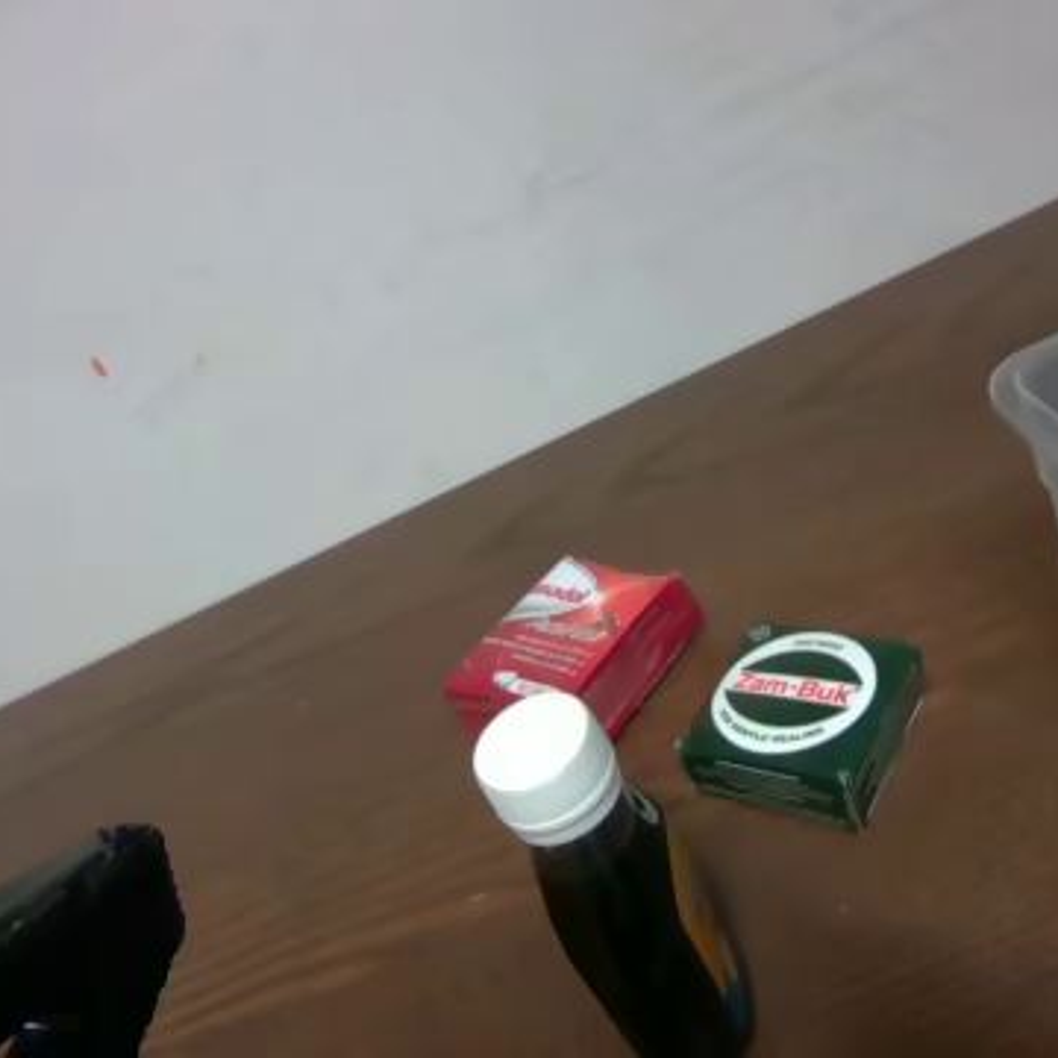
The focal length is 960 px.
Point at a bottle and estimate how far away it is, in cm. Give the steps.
Position in the image: (645, 938)
Edge pixels: (550, 917), (682, 851)
Size in the image = √((682 - 550)² + (917 - 851)²) = 148 px
Actual size ≈ 3.5 cm
Depth = focal length × actual size / size in the image = 960 × 3.5 / 148 = 22.7 cm
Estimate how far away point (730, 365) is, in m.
0.62
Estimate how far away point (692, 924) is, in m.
0.24
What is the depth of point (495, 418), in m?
0.64
